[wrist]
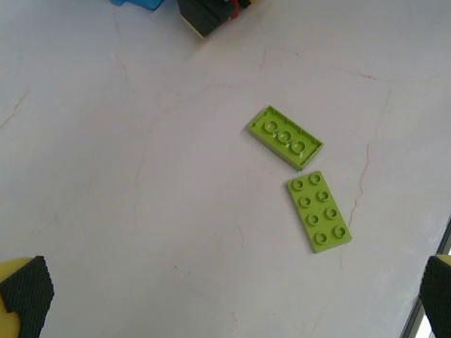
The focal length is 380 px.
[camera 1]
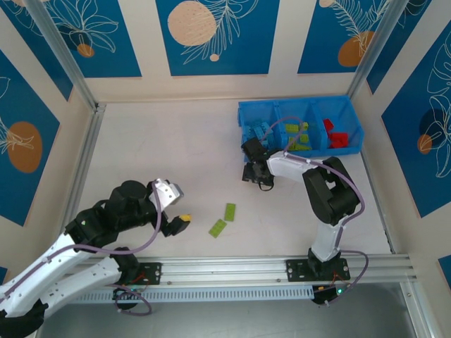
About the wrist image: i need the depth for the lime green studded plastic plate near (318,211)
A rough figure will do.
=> Approx. 12 inches
